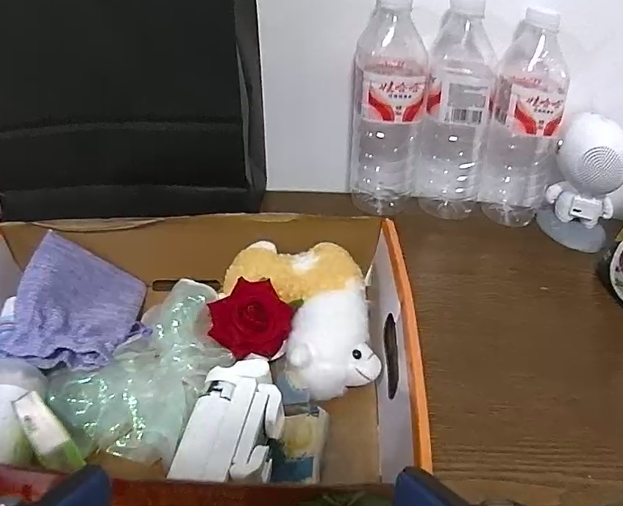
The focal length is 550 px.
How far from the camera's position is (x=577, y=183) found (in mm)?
502

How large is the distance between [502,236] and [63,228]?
0.407 meters

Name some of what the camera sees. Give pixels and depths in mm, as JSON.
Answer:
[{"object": "orange-rimmed cardboard box", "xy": [408, 331], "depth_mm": 314}, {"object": "green tissue pack", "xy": [48, 423], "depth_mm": 255}, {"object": "purple pouch", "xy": [77, 305], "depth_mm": 369}, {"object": "white plush", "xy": [338, 342], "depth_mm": 345}]

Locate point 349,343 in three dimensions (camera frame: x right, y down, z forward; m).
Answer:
(0.024, 0.058, 0.346)

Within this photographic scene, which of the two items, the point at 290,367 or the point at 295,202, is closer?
the point at 290,367

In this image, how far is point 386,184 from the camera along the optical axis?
0.536 metres

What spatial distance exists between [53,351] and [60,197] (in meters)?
0.213

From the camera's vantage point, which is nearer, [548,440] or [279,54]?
[548,440]

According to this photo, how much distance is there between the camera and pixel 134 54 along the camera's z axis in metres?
0.394

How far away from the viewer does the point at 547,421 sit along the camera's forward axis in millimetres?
346

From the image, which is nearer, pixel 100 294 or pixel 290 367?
pixel 290 367

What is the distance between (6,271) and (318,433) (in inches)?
11.76

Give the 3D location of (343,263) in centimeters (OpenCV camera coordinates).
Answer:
(2.3, 0.7, 38.5)

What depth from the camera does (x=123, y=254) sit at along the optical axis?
42.8 cm

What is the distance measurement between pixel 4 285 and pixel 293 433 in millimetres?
280

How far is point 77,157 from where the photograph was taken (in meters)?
0.450

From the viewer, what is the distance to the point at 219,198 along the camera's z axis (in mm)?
467

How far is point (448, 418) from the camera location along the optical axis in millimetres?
349
